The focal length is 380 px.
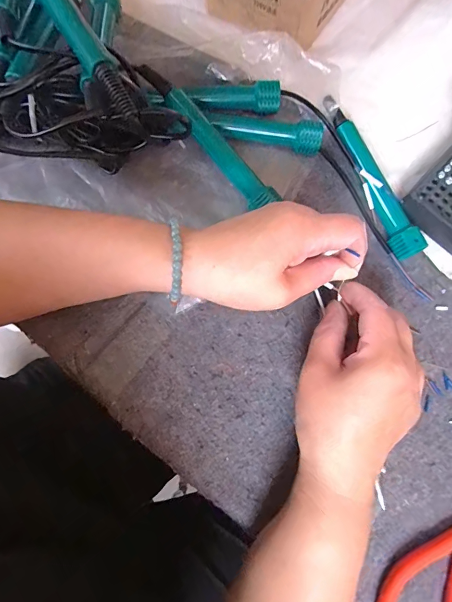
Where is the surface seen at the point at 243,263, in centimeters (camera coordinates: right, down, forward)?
(1.0, -2.2, 22.0)

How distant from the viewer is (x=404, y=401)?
215 mm

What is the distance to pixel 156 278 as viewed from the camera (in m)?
0.230

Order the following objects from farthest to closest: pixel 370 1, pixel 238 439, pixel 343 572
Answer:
pixel 370 1 → pixel 238 439 → pixel 343 572

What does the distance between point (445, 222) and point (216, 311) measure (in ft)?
0.617

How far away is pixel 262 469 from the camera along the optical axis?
0.263 metres

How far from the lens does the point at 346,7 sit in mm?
350

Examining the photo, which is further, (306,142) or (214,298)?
(306,142)

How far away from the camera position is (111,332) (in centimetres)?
27.9

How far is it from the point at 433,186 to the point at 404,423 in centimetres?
18.7

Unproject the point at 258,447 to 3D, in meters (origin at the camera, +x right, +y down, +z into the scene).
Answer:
(0.023, 0.103, 0.266)

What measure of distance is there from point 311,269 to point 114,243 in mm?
124

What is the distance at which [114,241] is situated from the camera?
0.234 meters

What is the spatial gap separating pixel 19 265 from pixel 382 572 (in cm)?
30.7

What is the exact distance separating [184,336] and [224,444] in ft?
0.265

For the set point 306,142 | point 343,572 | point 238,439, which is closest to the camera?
point 343,572

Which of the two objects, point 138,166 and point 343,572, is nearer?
point 343,572

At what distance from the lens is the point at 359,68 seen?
330mm

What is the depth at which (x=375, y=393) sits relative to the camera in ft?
0.685

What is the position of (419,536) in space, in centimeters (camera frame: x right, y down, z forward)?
(13.2, 16.1, 25.8)

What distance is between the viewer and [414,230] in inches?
11.06

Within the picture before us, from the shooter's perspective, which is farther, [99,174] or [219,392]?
[99,174]

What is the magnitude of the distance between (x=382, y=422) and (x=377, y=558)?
0.112 m
